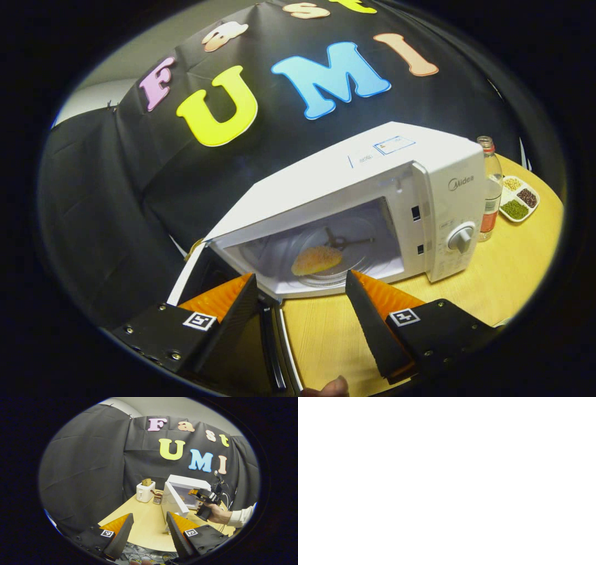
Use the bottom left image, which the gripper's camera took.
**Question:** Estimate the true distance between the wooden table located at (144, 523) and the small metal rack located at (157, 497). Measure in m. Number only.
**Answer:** 0.30

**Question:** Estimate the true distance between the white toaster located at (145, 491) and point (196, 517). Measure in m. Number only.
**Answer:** 0.53

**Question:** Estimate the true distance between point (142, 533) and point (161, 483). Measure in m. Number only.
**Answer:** 0.81

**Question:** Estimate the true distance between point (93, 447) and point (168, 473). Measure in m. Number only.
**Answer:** 1.02

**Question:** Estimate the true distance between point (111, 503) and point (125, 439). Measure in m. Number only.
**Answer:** 1.10

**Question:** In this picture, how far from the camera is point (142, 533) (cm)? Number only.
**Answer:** 35

